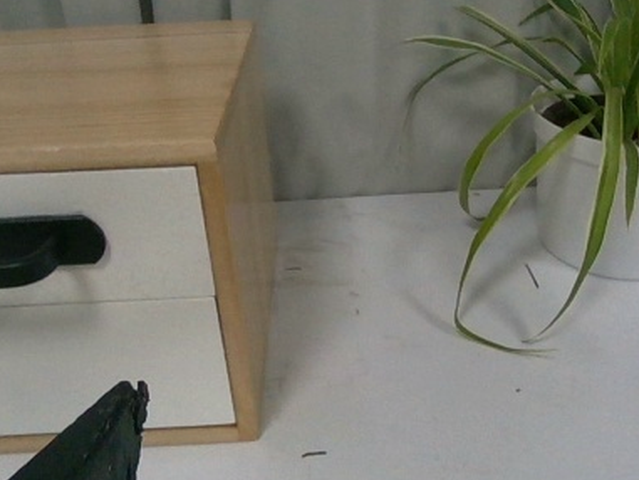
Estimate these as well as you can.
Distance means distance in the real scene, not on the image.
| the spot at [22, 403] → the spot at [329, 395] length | 20.3 cm. |
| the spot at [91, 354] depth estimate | 39.8 cm. |
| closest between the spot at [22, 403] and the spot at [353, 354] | The spot at [22, 403]. |
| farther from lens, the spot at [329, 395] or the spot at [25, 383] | The spot at [329, 395]. |
